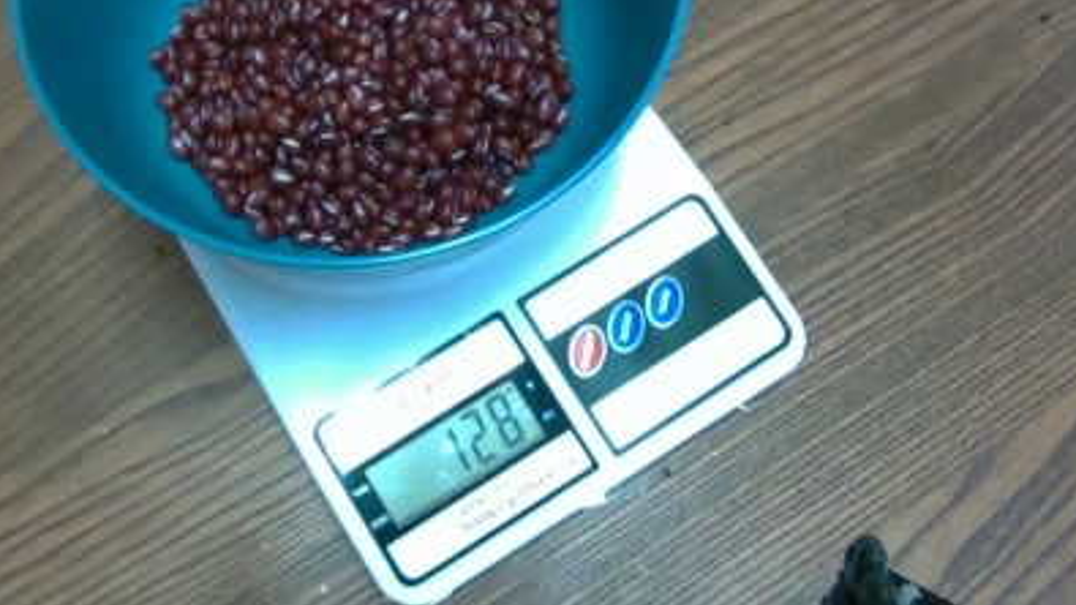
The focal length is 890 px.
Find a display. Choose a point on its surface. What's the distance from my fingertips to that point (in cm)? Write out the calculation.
Where the fingertips would meet: at (403, 604), depth ≈ 9.5 cm
Display: at (478, 440), depth ≈ 26.5 cm
Forward = object depth - fingertip depth = 26.5 - 9.5 = 17.0 cm
Right of the fingertips ≈ 2.1 cm
Down from the fingertips ≈ 1.1 cm
Total distance = sqrt(forward^2 + right^2 + down^2) = sqrt(17.0^2 + 2.1^2 + 1.1^2) = 17.2 cm
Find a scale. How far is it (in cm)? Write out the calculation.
Pixel: (491, 374)
Edge pixels: (289, 436), (712, 188)
Apparent size = sqrt((712 - 289)^2 + (436 - 188)^2) = 490 px
Actual size ≈ 15.2 cm
Distance = focal length * actual size / apparent size = 890 * 15.2 / 490 = 27.6 cm
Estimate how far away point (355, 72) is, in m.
0.26
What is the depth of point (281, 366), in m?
0.27
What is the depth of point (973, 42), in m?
0.31
